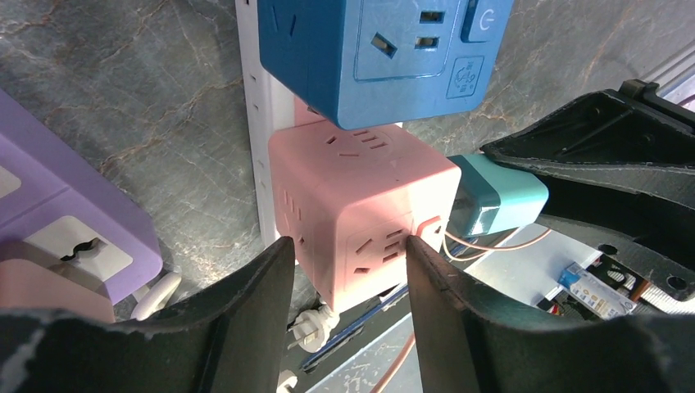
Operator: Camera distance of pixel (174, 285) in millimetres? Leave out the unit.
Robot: 183
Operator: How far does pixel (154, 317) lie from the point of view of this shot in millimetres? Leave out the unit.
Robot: 68
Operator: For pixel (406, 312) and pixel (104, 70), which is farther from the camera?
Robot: pixel (406, 312)
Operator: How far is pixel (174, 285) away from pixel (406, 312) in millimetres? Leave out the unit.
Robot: 282
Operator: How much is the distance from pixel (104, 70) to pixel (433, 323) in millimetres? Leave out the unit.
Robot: 147
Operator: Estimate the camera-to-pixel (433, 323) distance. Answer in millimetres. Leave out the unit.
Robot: 96
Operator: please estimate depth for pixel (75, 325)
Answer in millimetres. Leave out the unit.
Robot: 35
